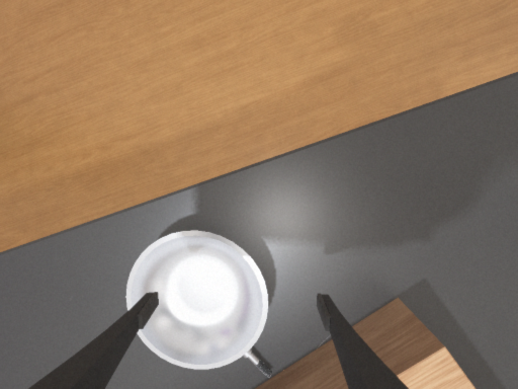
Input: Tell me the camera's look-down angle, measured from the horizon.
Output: 83°
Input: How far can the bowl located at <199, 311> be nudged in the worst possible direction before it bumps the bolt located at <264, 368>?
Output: 11 mm
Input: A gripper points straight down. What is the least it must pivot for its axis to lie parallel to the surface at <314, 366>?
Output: 0°
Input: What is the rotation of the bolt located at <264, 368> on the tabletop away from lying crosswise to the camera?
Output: 46°
